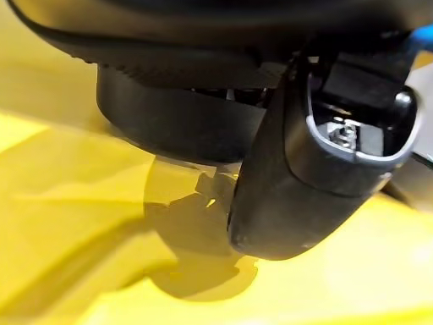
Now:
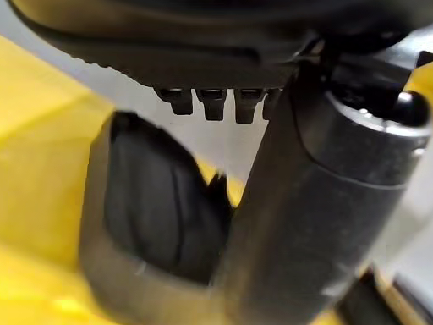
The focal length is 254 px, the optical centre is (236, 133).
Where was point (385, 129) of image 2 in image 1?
moved
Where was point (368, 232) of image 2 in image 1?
on the gripper
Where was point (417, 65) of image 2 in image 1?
on the gripper
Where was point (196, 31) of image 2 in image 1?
on the gripper
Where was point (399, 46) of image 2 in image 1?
moved
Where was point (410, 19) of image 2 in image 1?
on the gripper
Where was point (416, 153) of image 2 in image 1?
on the gripper
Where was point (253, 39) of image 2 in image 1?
on the gripper
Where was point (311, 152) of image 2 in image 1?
on the gripper
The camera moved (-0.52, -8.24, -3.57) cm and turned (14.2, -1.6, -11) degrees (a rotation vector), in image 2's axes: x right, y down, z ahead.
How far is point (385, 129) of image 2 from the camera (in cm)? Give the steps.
In image 1: it moved, so can't triangulate
Estimated depth ≈ 5.4 cm
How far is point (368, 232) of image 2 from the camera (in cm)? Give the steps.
In image 1: it moves with the camera, so can't triangulate
Estimated depth ≈ 6.2 cm
